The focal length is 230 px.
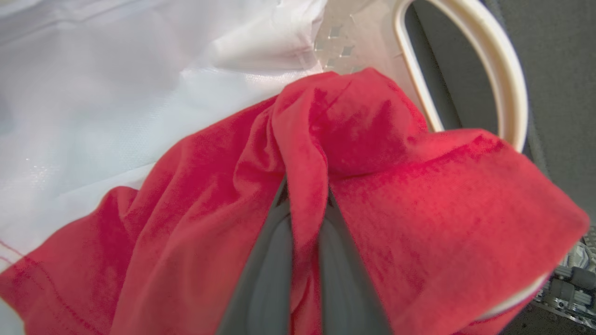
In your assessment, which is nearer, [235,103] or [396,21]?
[396,21]

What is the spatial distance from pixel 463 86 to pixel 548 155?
10.8 cm

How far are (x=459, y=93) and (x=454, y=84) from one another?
1.3 cm

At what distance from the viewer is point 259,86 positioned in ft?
0.50

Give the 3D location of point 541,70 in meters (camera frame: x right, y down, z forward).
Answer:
(0.208, -0.077, 0.183)

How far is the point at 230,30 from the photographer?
119mm

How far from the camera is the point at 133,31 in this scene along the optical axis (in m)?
0.10

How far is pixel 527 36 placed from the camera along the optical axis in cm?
17.8

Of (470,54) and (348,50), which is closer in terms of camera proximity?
(348,50)

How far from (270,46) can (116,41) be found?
0.07 m

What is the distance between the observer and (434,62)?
0.901 ft

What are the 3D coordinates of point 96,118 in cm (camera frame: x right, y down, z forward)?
(-10.3, -2.1, 11.2)

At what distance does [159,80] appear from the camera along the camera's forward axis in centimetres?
12.4

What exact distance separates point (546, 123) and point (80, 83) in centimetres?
34.5

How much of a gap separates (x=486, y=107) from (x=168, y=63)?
30.2 centimetres

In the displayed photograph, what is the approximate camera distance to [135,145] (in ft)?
0.42

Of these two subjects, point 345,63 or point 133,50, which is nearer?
point 133,50

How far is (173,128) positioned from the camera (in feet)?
0.45

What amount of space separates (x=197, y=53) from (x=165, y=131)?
0.05 m

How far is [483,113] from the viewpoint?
0.25 metres

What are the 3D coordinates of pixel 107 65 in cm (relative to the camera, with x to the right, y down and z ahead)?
(-8.9, -4.4, 10.1)

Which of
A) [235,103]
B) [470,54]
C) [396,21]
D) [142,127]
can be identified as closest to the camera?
[396,21]

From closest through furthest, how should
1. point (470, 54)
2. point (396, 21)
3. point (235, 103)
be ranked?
1. point (396, 21)
2. point (235, 103)
3. point (470, 54)
